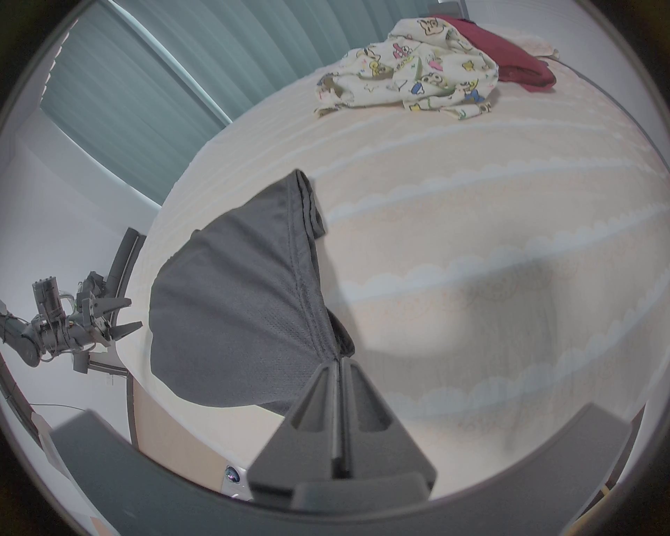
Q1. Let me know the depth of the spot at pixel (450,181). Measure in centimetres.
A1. I'd estimate 12.8 centimetres.

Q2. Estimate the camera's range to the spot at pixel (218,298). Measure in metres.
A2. About 0.158 metres from the camera.

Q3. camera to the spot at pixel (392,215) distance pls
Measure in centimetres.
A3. 13.9 centimetres or so.

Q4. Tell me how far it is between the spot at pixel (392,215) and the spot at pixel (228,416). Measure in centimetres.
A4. They're about 23.3 centimetres apart.

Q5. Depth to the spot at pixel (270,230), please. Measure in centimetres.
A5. It's 16.8 centimetres away.

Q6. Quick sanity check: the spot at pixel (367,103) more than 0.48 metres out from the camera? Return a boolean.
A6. false

